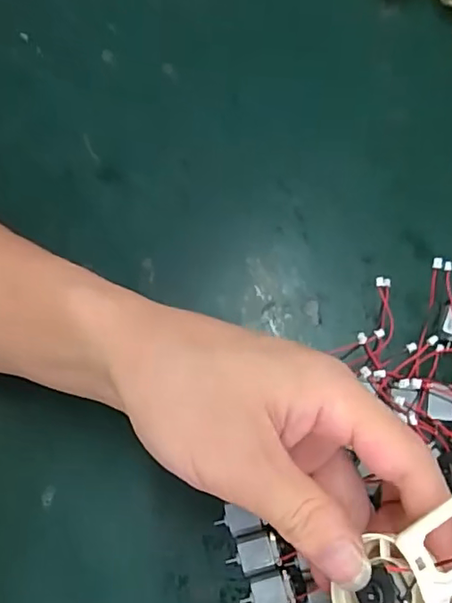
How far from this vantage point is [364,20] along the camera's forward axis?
1.343ft

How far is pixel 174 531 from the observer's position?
0.905 feet

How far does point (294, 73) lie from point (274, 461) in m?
0.29

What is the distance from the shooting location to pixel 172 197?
373mm

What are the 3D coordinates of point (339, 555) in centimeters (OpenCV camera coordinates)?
(3.9, 8.6, 17.5)

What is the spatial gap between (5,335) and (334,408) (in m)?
0.14

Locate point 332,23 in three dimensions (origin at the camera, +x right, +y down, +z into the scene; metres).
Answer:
(0.073, -0.171, 0.410)

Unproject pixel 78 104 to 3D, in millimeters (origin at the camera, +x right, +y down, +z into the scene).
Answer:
(-90, -116, 407)

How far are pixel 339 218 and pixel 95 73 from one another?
188 millimetres

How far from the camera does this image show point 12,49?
0.43 meters

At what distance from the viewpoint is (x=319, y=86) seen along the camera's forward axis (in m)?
0.39

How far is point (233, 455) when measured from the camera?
0.583 feet

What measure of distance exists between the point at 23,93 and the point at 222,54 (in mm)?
130

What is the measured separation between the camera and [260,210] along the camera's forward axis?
1.197 ft

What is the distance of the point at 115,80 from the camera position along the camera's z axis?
0.41m

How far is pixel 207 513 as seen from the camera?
274 mm
